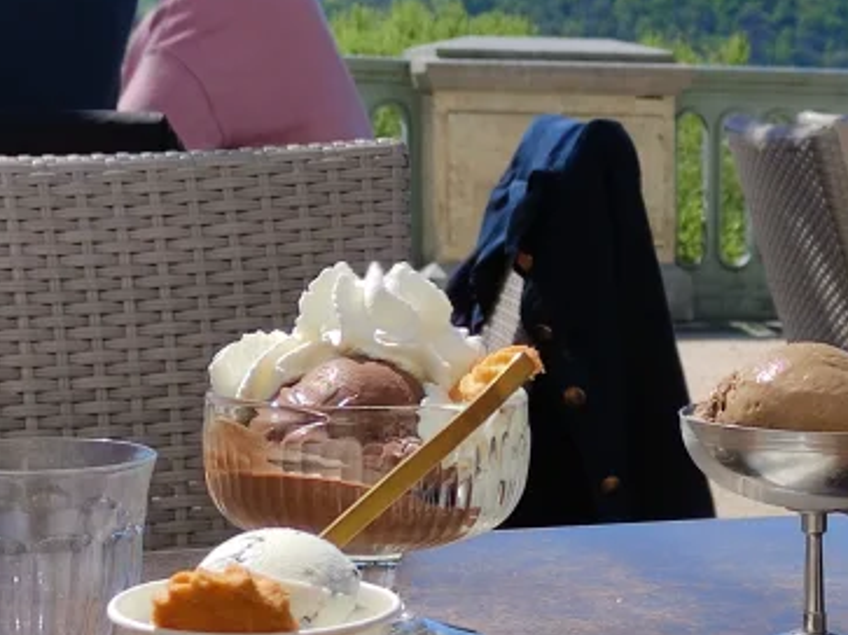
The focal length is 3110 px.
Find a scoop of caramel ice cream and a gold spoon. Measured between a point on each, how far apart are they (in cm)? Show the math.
Scoop of caramel ice cream: at (804, 393), depth ≈ 107.2 cm
Gold spoon: at (431, 454), depth ≈ 100.7 cm
Offset across the image ≈ 13.4 cm
Depth offset = 107.2 - 100.7 = 6.5 cm
Straight-line distance = sqrt(offset across the image^2 + depth offset^2) = sqrt(13.4^2 + 6.5^2) = 14.9 cm
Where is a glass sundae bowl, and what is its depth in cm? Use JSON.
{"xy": [344, 468], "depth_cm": 104.8}
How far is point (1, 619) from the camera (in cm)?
102.0
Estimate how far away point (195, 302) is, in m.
1.469
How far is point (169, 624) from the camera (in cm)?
90.8
